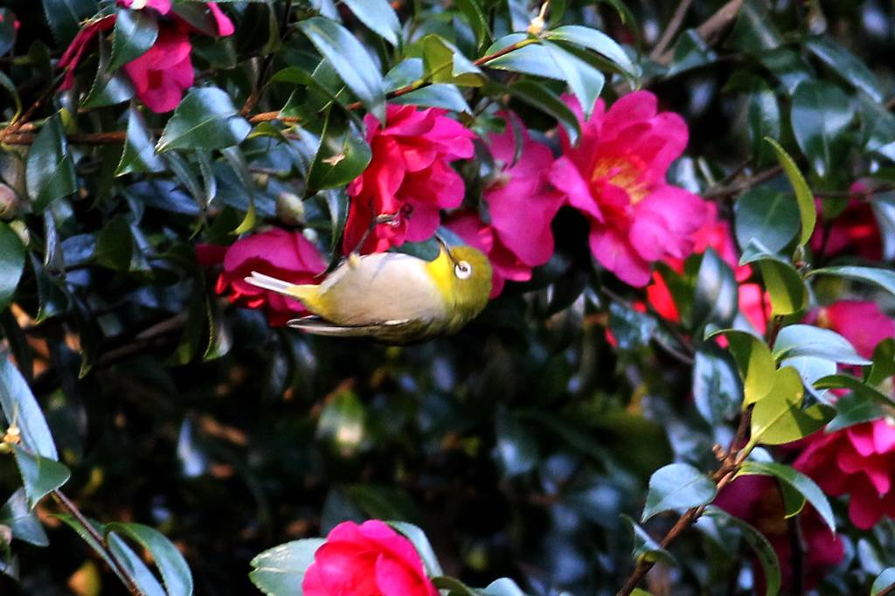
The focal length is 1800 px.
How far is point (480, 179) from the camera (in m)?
0.783
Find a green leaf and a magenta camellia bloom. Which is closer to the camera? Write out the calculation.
Green leaf: pixel (800, 191), depth ≈ 66.4 cm
Magenta camellia bloom: pixel (629, 184), depth ≈ 81.3 cm
Depths: 66.4 < 81.3
Answer: green leaf
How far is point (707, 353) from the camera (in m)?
0.869
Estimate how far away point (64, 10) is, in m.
0.705
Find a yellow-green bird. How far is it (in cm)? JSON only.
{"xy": [392, 294], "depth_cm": 75.7}
